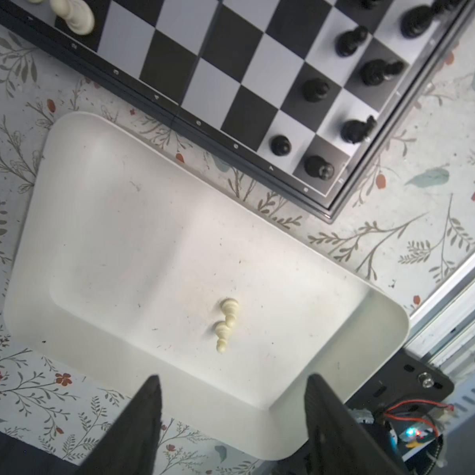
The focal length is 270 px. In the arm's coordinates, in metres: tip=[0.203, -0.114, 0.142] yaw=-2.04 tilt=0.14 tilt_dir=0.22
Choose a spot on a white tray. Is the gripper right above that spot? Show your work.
White tray: at (138, 248)
Spot straight below the gripper: (244, 246)
Error right in the image ≈ -0.087 m
Error up in the image ≈ -0.005 m
Image right, in the arm's axes = (cos(yaw), sin(yaw)) = (cos(-2.04), sin(-2.04)) = (-0.452, -0.892)
Image up, in the arm's axes = (-sin(yaw), cos(yaw)) = (0.892, -0.452)
Move = error right × image right + error up × image up = -0.087 × (-0.452, -0.892) + (-0.005) × (0.892, -0.452) = (0.035, 0.080) m
Goal = tip + move = (0.203, -0.114) + (0.035, 0.080) = (0.238, -0.034) m
Length of the move = √(0.035² + 0.080²) = 0.087 m
Lined up (within 0.02 m)? 0.087 ≥ 0.02, so no
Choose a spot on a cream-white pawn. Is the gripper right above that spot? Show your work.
Cream-white pawn: at (75, 18)
Spot straight below the gripper: (244, 246)
Error right in the image ≈ -0.096 m
Error up in the image ≈ 0.135 m
Image right, in the arm's axes = (cos(yaw), sin(yaw)) = (cos(-2.04), sin(-2.04)) = (-0.452, -0.892)
Image up, in the arm's axes = (-sin(yaw), cos(yaw)) = (0.892, -0.452)
Move = error right × image right + error up × image up = -0.096 × (-0.452, -0.892) + 0.135 × (0.892, -0.452) = (0.164, 0.025) m
Goal = tip + move = (0.203, -0.114) + (0.164, 0.025) = (0.367, -0.089) m
Length of the move = √(0.164² + 0.025²) = 0.166 m
Lined up (within 0.02 m)? 0.166 ≥ 0.02, so no
